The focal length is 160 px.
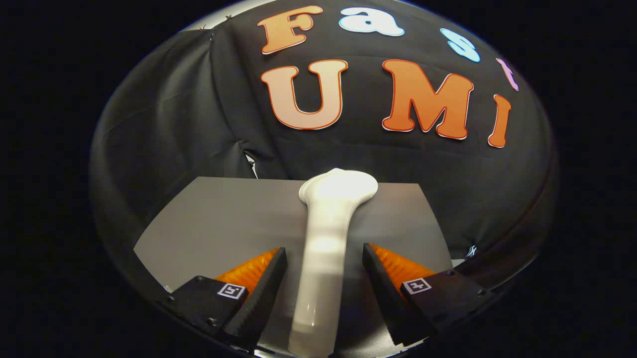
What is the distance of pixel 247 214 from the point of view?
0.607 ft

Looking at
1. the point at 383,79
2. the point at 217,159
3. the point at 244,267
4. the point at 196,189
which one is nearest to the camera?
the point at 244,267

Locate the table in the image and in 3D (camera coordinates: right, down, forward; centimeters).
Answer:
(213,219), at (-15.0, 6.0, 17.6)

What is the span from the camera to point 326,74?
1.545 ft

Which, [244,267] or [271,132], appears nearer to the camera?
[244,267]

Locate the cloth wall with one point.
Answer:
[164,125]

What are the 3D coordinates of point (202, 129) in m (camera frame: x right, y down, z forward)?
(-0.525, -0.262, 0.512)

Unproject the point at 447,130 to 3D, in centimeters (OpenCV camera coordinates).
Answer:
(51.9, -24.4, 48.4)

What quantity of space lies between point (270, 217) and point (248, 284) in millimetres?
110

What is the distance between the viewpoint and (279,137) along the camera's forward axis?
0.72 metres

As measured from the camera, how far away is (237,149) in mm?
741

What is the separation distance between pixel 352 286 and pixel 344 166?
0.67m

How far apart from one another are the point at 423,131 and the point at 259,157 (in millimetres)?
807

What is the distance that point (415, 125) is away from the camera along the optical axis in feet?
1.72

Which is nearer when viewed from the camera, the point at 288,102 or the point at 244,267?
the point at 244,267

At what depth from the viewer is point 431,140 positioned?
0.54 m

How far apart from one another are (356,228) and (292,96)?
0.62 m

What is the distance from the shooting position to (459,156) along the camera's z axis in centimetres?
52.7

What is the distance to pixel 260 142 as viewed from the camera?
0.74 metres
